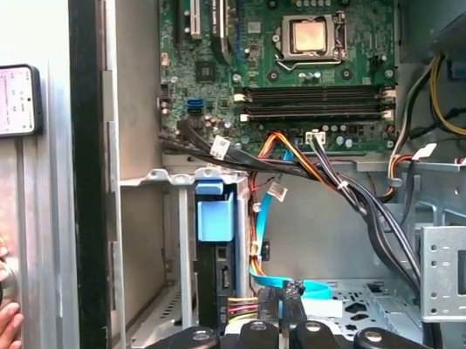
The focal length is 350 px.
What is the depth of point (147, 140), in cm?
33.2
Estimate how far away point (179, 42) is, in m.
0.35
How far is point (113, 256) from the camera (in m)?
0.22
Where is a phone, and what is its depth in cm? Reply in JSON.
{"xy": [7, 99], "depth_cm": 37.8}
